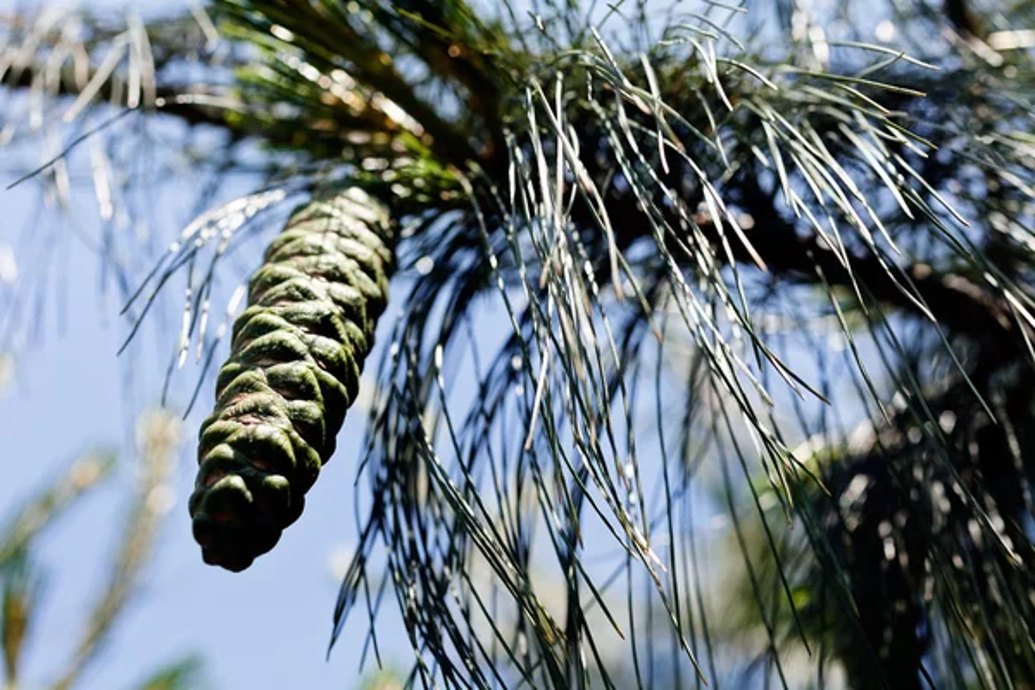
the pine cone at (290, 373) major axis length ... 5.5 in
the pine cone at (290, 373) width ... 1.8 in
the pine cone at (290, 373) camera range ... 25.5 in
